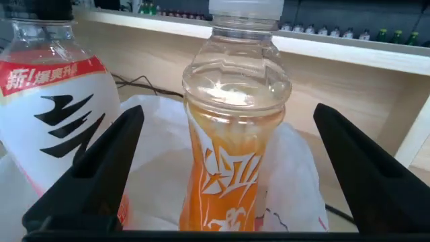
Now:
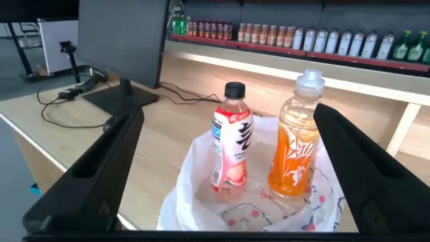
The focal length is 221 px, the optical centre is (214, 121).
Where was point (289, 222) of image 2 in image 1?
out of view
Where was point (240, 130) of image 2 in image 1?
[44, 117]
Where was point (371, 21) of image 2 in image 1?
[348, 19]
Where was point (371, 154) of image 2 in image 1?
on the gripper
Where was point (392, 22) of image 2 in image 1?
[369, 20]
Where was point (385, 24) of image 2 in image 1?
[362, 23]
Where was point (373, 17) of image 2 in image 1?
[350, 14]
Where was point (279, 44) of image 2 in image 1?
hidden
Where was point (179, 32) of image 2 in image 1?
hidden
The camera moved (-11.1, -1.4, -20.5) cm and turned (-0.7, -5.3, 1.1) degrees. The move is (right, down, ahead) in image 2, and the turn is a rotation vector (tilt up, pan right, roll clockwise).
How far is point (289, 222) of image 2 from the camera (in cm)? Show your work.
Same point in image 1: out of view, so can't triangulate
Estimated depth ~ 35.2 cm
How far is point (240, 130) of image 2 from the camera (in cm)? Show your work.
Same point in image 1: (44, 117)
Lens distortion: small
Corrected for the turn = (44, 117) rotated by (0.7, 5.3, -1.1) degrees = (74, 118)
Shift in x = 74 - 240 = -166 px
Pixels from centre = 74 - 214 = -140 px
Depth = (focal length * move right - pixels from centre * move ahead) / shift = (221 * (-11.1) - (-140) * (-20.5)) / (-166) = (-2453.1 - 2870) / (-166) = -5323.1 / (-166) = 32.1 cm
